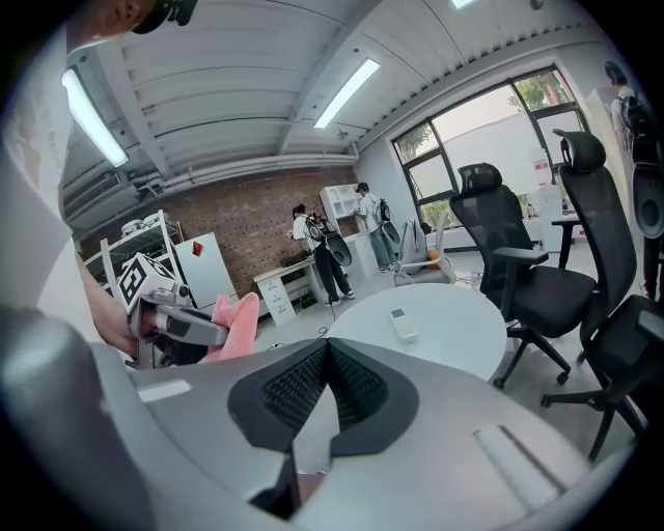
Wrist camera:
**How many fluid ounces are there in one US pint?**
One US pint contains 16 US fluid ounces.

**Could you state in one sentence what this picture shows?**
This picture shows a wide-angle view from a gripper in a workspace with a round white table, black office chairs and people standing in the background.

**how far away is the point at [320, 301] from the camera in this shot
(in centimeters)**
257 centimeters.

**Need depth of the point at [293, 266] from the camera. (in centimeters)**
230 centimeters.

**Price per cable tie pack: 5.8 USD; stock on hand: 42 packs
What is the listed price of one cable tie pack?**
5.8 USD

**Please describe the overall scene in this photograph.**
The photograph shows a bright indoor workspace with a brick wall, large windows and ceiling strip lights, seen through a wide-angle lens above a gripper. A round white table with a small white handheld device stands in front of black office chairs. Several people wearing equipment on their backs are standing around the room, and another gripper holding something pink is visible on the left.

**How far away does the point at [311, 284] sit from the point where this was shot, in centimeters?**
262 centimeters.

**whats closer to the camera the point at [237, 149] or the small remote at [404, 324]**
The small remote at [404, 324].

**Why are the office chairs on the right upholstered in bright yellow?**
They are black, not yellow.

